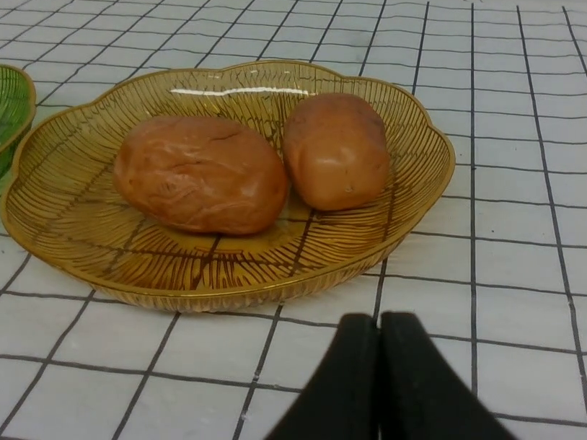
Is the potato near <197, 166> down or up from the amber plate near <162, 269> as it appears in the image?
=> Up
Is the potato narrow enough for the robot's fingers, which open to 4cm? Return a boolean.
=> False
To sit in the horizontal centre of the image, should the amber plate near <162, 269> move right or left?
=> Right
